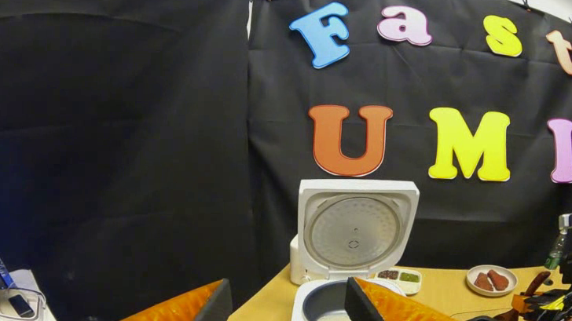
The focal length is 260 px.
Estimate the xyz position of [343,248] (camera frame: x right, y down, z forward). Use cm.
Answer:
(11.6, 20.2, 46.9)

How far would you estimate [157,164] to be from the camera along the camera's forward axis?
0.701 meters

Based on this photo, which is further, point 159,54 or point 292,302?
point 159,54

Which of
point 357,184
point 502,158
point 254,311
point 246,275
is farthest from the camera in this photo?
point 246,275

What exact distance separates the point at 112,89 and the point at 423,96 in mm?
1009

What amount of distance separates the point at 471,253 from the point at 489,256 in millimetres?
92

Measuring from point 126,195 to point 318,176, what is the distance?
0.655 m

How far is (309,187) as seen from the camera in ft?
1.390

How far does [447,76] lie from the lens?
72.8 cm

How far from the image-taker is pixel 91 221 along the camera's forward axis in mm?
533

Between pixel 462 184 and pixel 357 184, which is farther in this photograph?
pixel 462 184

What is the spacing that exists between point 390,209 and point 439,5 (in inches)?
38.52

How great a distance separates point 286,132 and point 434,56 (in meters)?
0.662

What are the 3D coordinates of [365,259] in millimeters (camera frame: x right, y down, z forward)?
(166, 235, 469)

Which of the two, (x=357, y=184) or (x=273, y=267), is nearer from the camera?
(x=357, y=184)

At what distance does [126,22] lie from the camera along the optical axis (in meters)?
0.544

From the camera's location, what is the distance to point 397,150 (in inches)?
31.99

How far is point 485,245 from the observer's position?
2.179ft

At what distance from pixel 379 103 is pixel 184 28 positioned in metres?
0.762

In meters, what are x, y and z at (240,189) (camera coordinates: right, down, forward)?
(-0.176, 0.124, 0.936)

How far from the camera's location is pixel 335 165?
89.0 cm

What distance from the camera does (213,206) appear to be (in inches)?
33.29

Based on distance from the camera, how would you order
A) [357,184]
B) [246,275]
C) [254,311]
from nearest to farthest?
1. [357,184]
2. [254,311]
3. [246,275]
